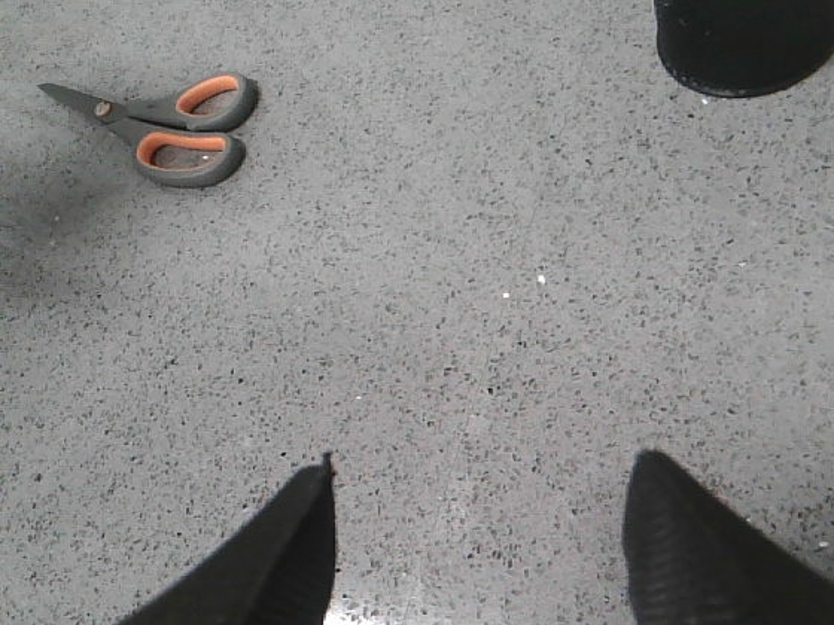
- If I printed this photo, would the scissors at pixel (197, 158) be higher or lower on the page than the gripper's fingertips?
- In the photo, the scissors at pixel (197, 158) appears higher than the gripper's fingertips.
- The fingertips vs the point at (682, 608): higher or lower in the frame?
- In the frame, the fingertips appear higher than the point at (682, 608).
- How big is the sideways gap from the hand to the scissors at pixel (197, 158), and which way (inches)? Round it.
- Relative to the jaws, the side-to-side position of the scissors at pixel (197, 158) is 6 in left.
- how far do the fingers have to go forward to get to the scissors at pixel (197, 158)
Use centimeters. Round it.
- In the pointing direction, the distance still to close between the jaws and the scissors at pixel (197, 158) is 34 cm.
